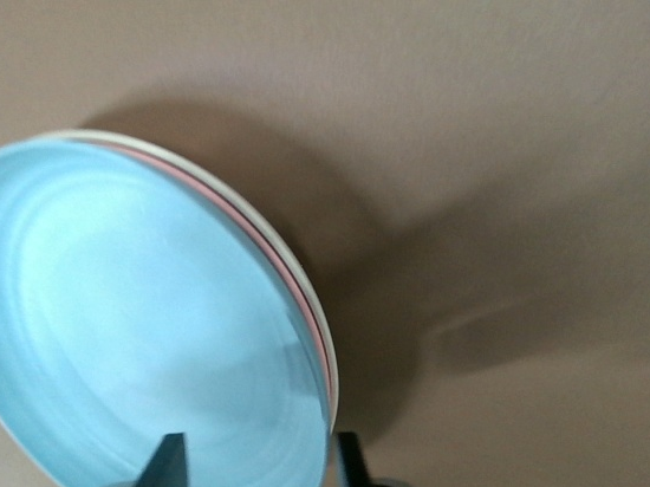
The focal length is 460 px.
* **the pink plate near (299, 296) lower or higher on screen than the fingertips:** higher
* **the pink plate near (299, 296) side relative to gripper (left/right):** right
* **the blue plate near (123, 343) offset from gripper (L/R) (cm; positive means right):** -7
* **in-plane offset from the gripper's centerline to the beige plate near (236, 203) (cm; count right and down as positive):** (-1, -9)
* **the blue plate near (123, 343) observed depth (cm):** 22
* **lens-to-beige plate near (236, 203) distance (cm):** 16
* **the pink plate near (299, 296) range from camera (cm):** 16
